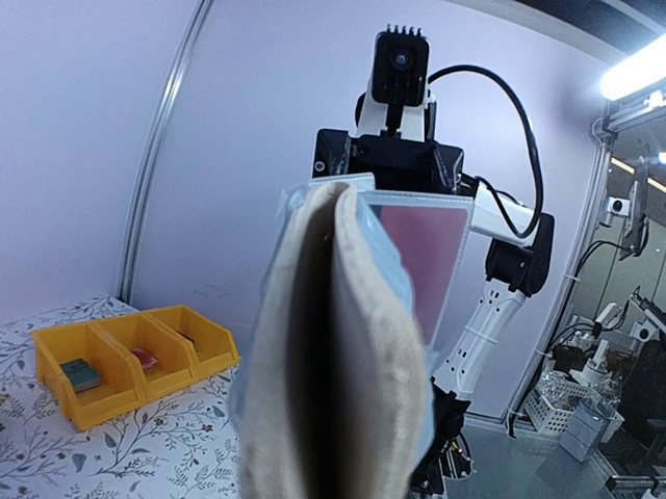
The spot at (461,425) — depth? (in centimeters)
About 49.7 cm.
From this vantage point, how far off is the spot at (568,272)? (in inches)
About 26.1 in.
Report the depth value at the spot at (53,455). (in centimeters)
About 29.0 cm.
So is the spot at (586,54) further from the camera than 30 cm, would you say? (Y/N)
Y.
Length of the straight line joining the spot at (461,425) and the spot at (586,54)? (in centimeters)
About 86.0 cm.
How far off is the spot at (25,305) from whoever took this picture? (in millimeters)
About 522 mm.
